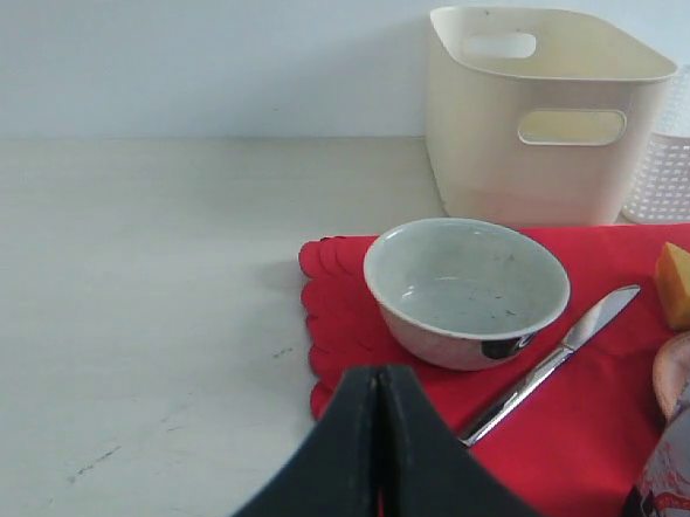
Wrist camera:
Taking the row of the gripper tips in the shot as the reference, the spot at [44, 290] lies above it.
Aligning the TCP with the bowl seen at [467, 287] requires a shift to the right.
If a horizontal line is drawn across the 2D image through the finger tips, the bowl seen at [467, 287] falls above it.
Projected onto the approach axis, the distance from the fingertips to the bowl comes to 0.27 m.
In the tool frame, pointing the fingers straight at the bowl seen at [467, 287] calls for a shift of 0.07 m right and 0.09 m down.
